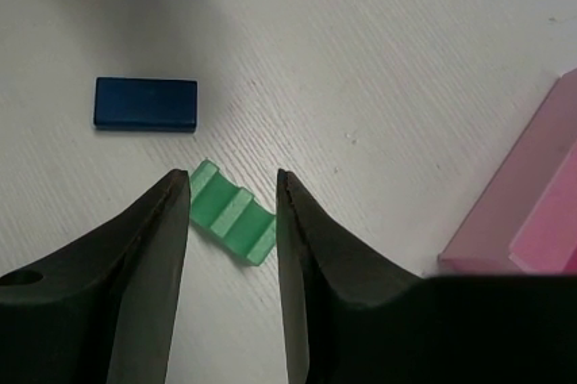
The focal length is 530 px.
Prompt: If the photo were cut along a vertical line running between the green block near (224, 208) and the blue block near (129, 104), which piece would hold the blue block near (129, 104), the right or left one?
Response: left

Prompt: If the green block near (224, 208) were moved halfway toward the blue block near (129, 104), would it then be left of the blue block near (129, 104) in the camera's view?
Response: no

